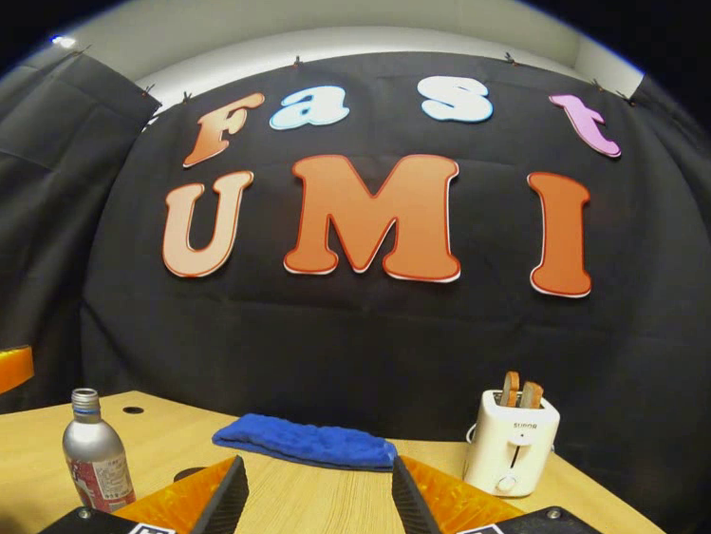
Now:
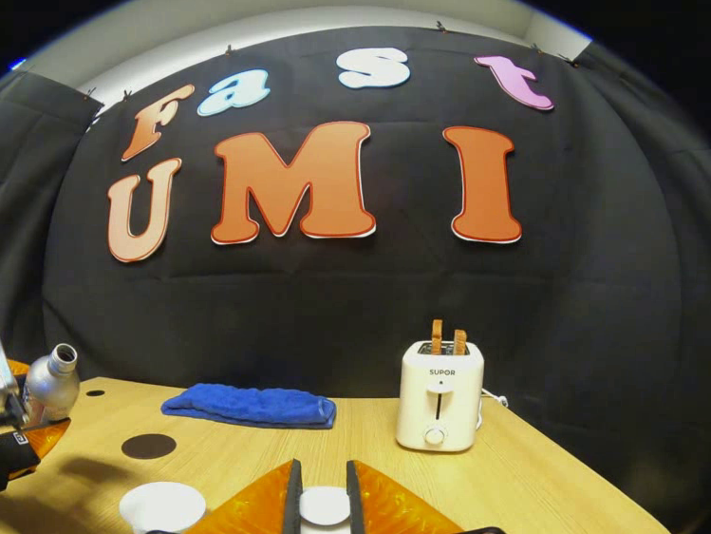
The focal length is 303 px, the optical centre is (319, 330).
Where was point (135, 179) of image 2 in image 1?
[199, 188]
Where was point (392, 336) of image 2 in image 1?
[459, 383]
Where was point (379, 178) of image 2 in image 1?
[465, 220]
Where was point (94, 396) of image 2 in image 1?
[131, 414]
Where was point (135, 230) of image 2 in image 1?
[195, 243]
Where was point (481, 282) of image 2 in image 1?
[550, 334]
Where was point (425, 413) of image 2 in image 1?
[502, 463]
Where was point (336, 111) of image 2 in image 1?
[420, 142]
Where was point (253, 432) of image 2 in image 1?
[317, 473]
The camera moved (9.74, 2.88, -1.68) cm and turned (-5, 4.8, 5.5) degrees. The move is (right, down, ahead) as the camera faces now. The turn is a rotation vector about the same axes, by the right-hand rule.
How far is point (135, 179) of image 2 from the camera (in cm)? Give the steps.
In image 1: (199, 188)
Lens distortion: too large to triangulate
Depth ~ 66.5 cm
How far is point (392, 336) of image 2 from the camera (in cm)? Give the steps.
In image 1: (459, 383)
Lens distortion: too large to triangulate
Depth ~ 60.2 cm
